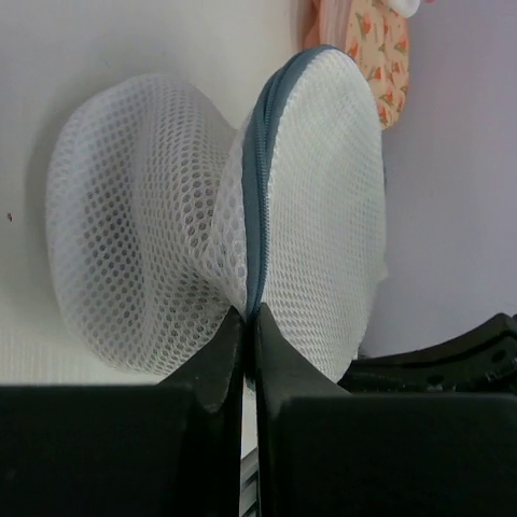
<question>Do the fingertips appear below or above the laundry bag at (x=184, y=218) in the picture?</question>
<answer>Below</answer>
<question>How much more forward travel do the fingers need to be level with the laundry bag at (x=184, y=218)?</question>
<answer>1.2 inches</answer>
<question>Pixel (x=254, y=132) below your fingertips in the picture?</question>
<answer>No</answer>
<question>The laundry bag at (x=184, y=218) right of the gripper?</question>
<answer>No</answer>
